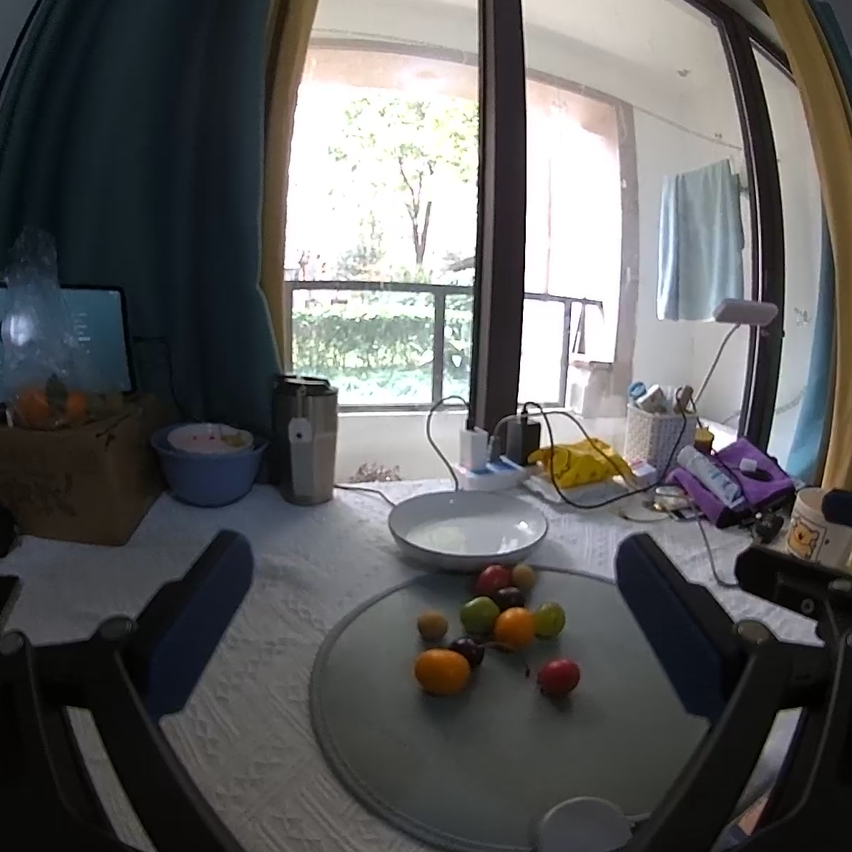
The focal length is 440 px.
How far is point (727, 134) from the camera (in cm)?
159.8
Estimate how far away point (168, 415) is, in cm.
57.8
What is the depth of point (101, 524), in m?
0.37
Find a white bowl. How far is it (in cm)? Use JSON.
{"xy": [454, 531], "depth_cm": 50.1}
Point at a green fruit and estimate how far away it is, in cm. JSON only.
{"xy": [478, 614], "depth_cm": 31.9}
